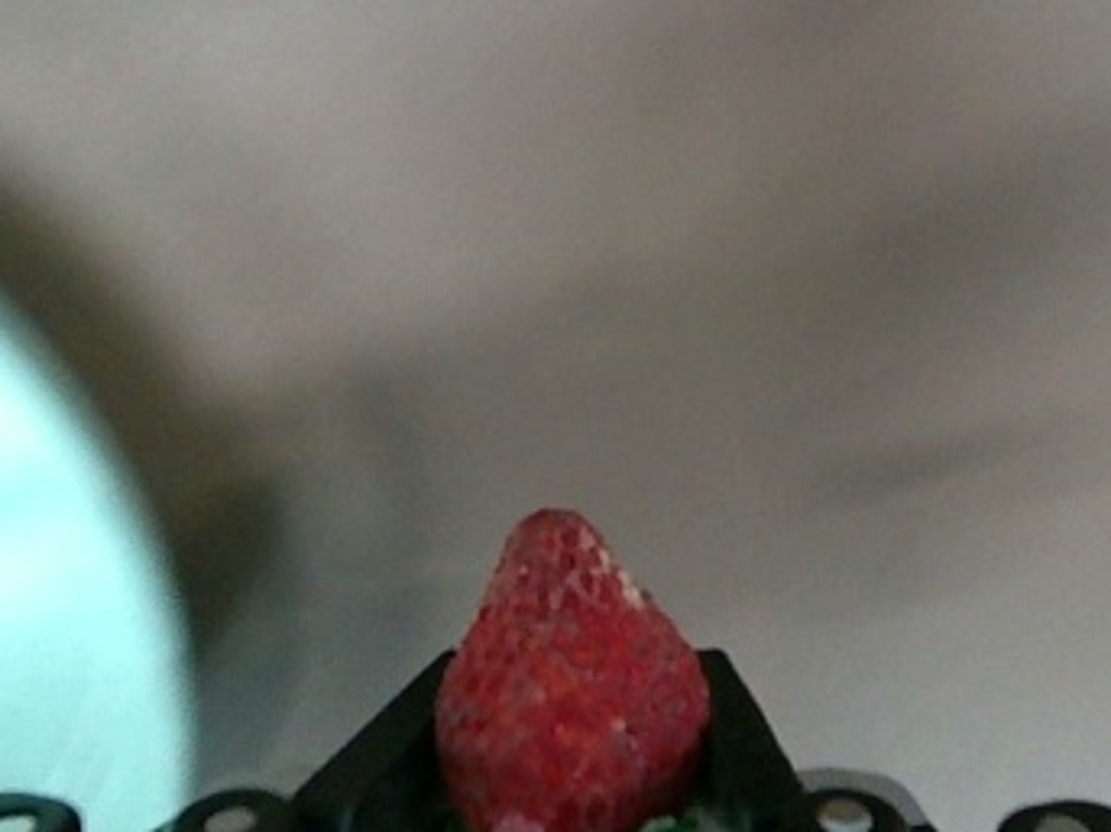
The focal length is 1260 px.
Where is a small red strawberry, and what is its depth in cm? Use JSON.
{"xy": [568, 694], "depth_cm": 12.1}
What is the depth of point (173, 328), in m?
0.173
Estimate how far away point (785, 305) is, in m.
0.175
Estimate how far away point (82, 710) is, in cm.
18.0
